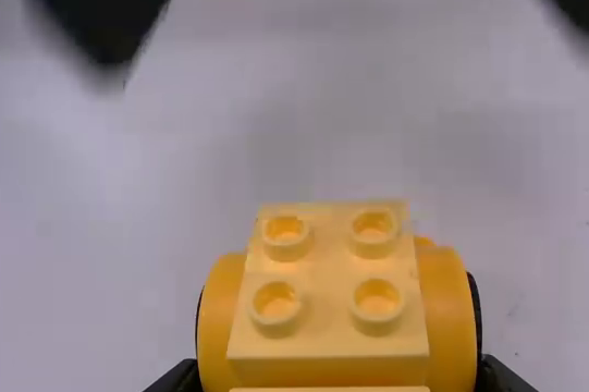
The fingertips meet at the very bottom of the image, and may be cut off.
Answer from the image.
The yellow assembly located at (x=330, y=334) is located 2.6 cm from the end effector's fingertips.
